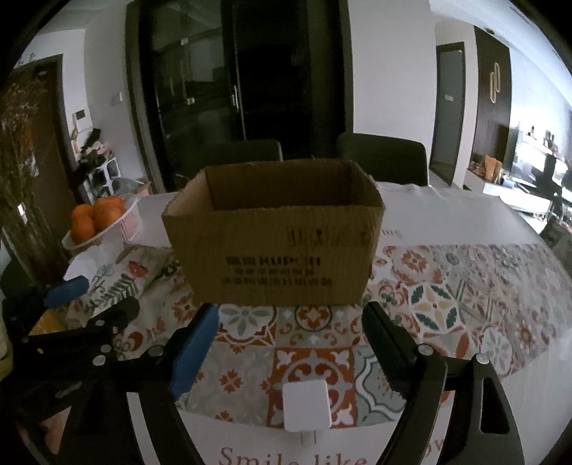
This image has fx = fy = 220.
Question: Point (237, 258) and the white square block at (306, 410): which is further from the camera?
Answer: point (237, 258)

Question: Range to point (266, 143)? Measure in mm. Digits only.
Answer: 641

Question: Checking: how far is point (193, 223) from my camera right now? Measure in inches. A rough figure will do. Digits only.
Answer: 8

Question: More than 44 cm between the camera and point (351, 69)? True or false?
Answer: true

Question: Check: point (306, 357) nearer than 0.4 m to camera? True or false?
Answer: true

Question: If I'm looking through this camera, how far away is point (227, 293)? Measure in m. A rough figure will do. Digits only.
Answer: 0.28

